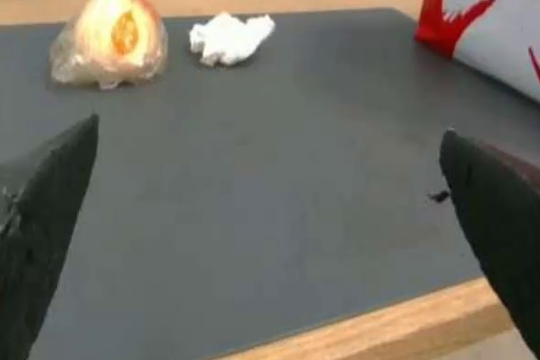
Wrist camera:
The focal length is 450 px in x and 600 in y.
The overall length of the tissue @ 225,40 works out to 3.0 inches.
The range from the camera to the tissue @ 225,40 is 17.3 inches.
